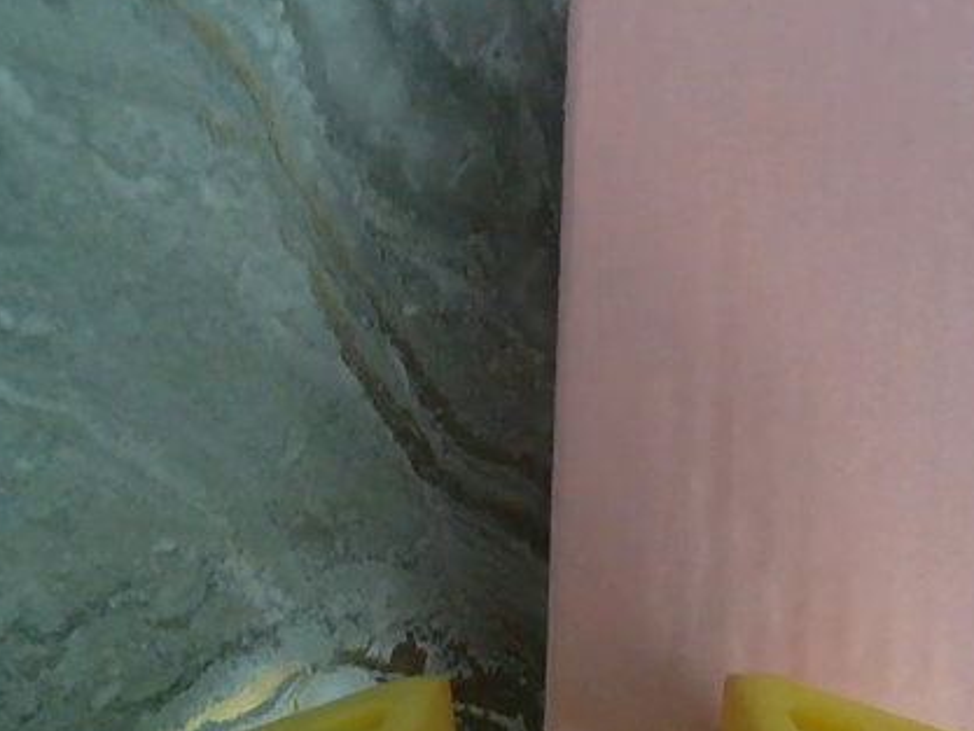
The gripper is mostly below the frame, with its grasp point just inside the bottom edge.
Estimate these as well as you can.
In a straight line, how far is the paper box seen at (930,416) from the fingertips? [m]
0.048
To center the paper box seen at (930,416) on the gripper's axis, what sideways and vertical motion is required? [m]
right: 0.036, then up: 0.028
